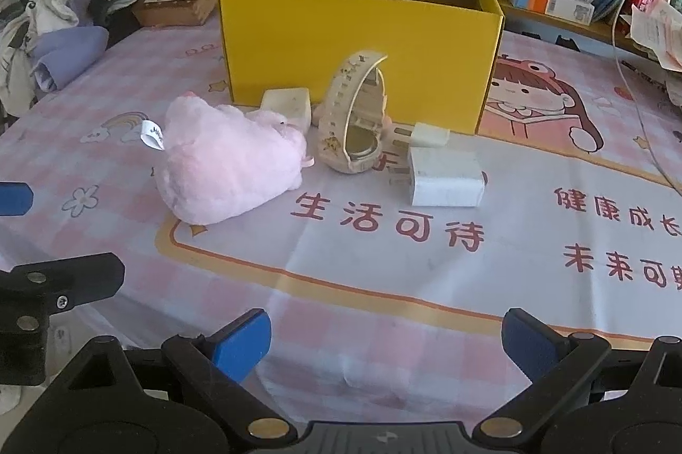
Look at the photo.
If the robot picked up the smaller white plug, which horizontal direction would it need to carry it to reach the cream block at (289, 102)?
left
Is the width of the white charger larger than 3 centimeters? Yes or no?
Yes
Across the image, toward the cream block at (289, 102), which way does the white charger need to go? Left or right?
left
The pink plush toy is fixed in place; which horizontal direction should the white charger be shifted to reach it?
left
